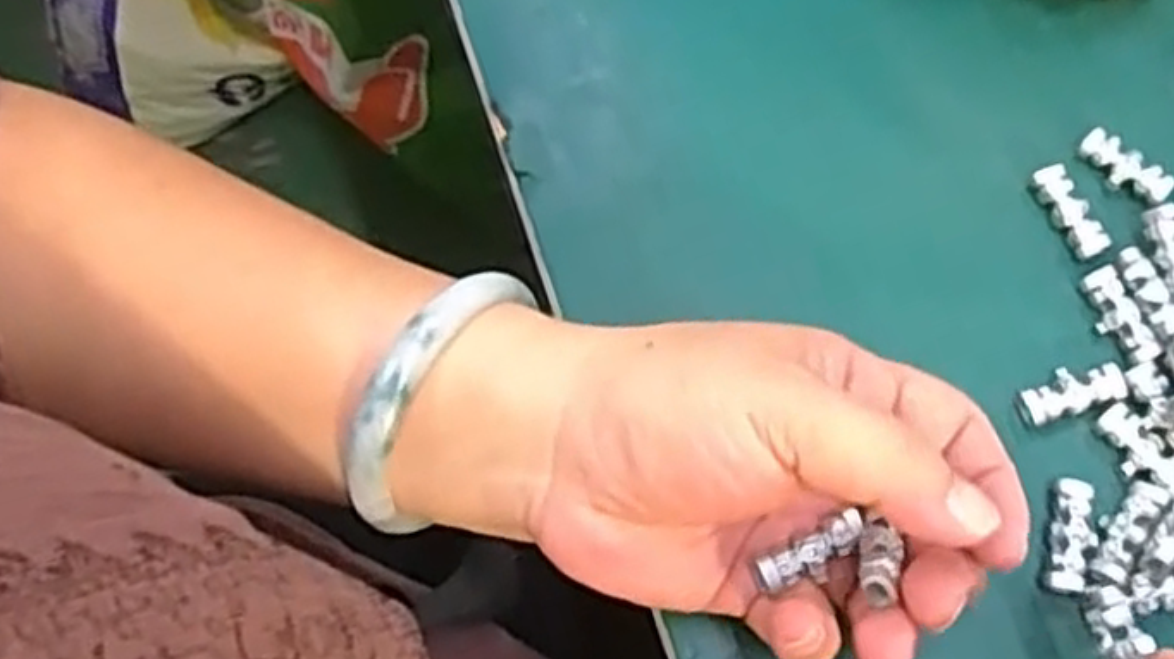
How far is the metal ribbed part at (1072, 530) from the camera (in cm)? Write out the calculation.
Endpoints: (1077, 479), (1065, 596)
True span ≈ 3.2 cm
Apparent span = √((1077 − 1065)² + (596 − 479)²) = 118 px
Focal length ≈ 1150 px
Distance from the camera = focal length × true span ÷ apparent span = 1150 × 3.2 ÷ 118 = 31.2 cm
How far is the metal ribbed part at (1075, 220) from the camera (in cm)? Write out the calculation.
Endpoints: (1040, 168), (1100, 261)
True span ≈ 3.3 cm
Apparent span = √((1100 − 1040)² + (261 − 168)²) = 111 px
Distance from the camera = focal length × true span ÷ apparent span = 1150 × 3.3 ÷ 111 = 34.2 cm
